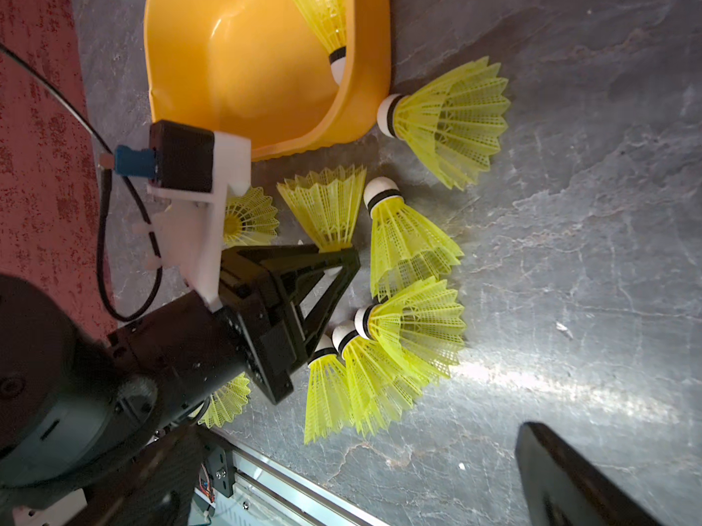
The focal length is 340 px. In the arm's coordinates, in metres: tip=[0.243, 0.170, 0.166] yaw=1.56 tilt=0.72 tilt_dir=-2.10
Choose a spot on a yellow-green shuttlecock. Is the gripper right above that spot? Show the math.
Yellow-green shuttlecock: at (450, 123)
Going straight down, the gripper lands at: (504, 312)
Offset right in the image ≈ -0.037 m
Offset up in the image ≈ 0.114 m
Image right, in the arm's axes = (cos(yaw), sin(yaw)) = (cos(1.56), sin(1.56)) = (0.011, 1.000)
Image up, in the arm's axes = (-sin(yaw), cos(yaw)) = (-1.000, 0.011)
Move = offset right × image right + offset up × image up = -0.037 × (0.011, 1.000) + 0.114 × (-1.000, 0.011) = (-0.114, -0.036) m
Goal = tip + move = (0.243, 0.170) + (-0.114, -0.036) = (0.129, 0.134) m
Distance to move = √((-0.114)² + (-0.036)²) = 0.120 m
Lined up (within 0.02 m)? 0.120 ≥ 0.02, so no
